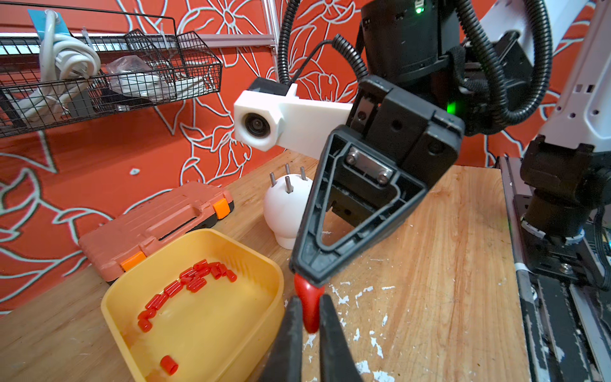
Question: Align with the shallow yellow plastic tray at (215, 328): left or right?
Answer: left

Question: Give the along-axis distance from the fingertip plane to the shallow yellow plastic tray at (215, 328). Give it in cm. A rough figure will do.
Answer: 12

